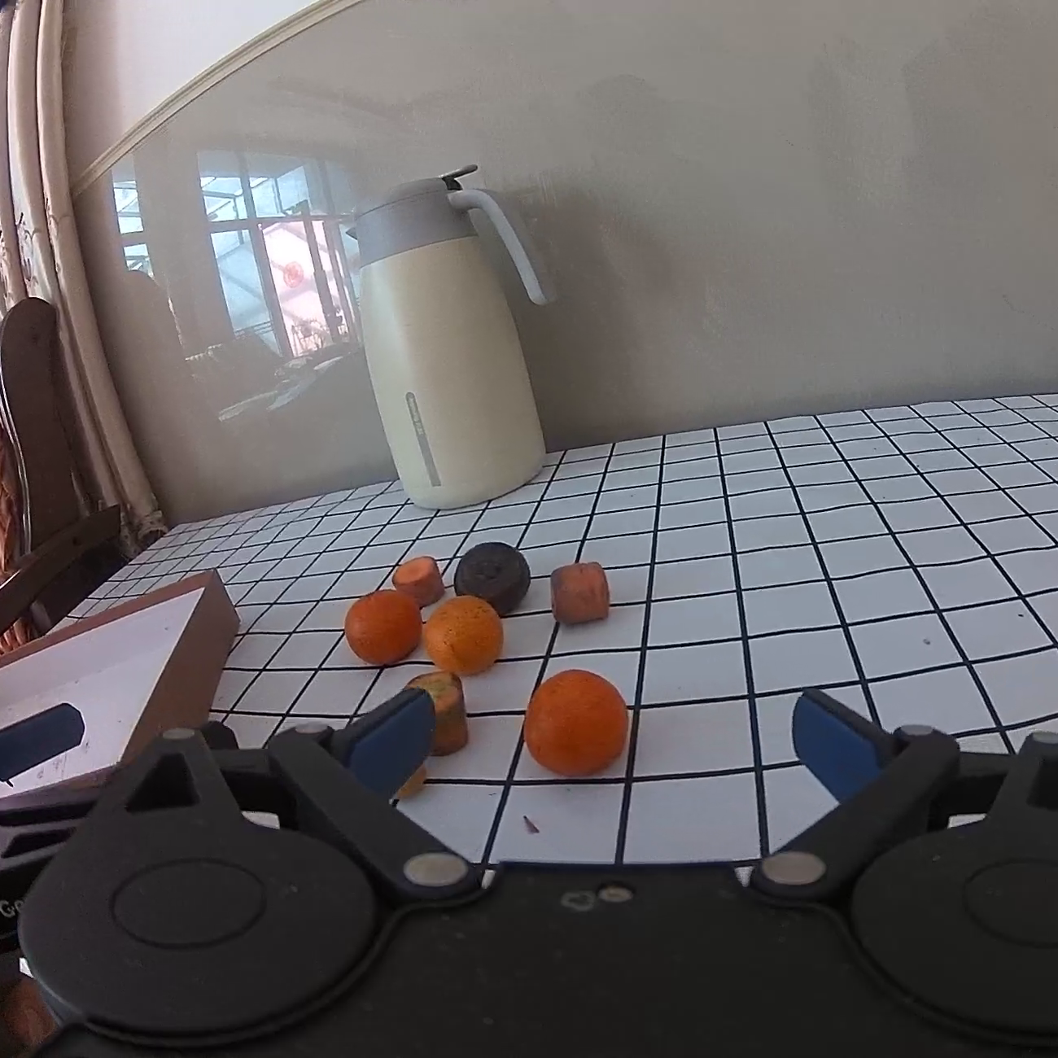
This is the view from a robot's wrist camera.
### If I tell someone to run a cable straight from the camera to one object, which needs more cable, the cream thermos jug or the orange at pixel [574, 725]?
the cream thermos jug

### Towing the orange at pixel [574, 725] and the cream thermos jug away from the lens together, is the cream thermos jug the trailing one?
no

